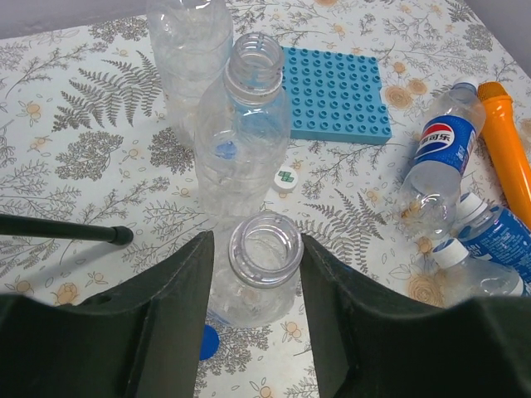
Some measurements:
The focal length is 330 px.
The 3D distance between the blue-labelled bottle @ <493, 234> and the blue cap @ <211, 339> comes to 29.7 cm.
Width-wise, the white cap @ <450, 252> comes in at 2.9 cm.
